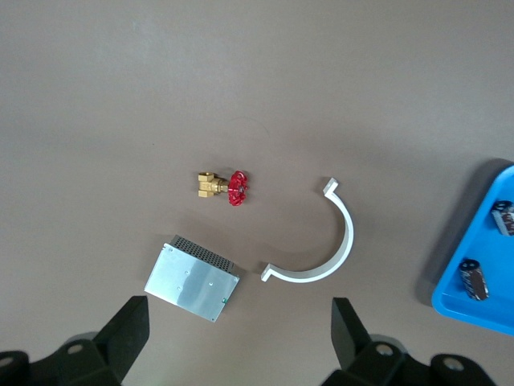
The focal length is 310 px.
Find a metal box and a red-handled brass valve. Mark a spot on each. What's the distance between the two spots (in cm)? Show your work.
Metal box: pixel (191, 277), depth ≈ 49.6 cm
Red-handled brass valve: pixel (211, 185), depth ≈ 46.4 cm
Offset across the image ≈ 15.1 cm
Depth offset = 49.6 - 46.4 = 3.2 cm
Distance = √(offset across the image² + depth offset²) = √(15.1² + 3.2²) = 15.4 cm
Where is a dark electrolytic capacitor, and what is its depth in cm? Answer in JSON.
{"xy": [471, 275], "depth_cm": 48.4}
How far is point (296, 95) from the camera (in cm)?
44.5
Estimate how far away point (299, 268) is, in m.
0.524
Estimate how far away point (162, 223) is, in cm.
51.4
